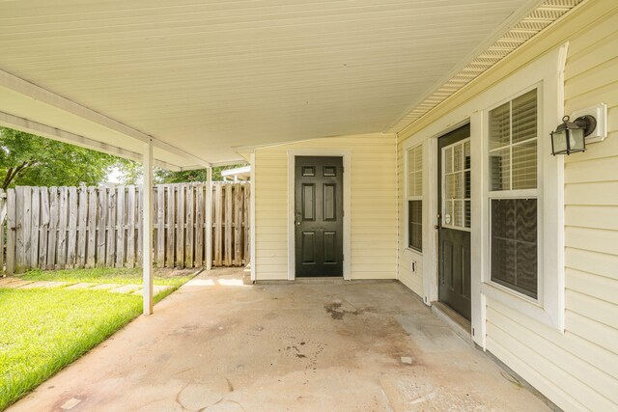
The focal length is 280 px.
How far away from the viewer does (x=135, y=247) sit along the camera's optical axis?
5445 millimetres

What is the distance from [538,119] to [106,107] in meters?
3.38

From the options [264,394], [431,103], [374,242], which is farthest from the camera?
[374,242]

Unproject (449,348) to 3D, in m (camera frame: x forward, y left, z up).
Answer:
(2.50, -1.25, -1.27)

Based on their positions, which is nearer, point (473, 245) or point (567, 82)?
point (567, 82)

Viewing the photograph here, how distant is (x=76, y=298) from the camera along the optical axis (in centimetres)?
361

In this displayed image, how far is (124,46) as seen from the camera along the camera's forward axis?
1.61m

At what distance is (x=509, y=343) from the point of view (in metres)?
2.14

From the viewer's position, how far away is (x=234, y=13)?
1.40m

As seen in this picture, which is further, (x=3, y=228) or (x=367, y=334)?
(x=3, y=228)

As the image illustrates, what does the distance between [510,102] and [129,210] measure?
604cm

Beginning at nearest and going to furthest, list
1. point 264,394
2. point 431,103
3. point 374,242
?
point 264,394 < point 431,103 < point 374,242

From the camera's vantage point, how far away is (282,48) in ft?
5.78

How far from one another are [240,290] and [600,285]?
12.6 feet

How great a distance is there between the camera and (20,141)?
604 cm

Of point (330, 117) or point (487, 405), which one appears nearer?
point (487, 405)

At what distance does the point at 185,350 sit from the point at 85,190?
4482mm

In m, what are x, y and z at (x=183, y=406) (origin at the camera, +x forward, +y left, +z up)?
(1.77, 0.79, -1.27)

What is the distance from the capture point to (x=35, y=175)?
6785 millimetres

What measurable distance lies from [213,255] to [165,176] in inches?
413

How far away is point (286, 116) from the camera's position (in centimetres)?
317

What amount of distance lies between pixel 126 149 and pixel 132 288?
2.06 meters

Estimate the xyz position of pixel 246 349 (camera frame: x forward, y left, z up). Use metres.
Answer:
(2.48, 0.55, -1.27)
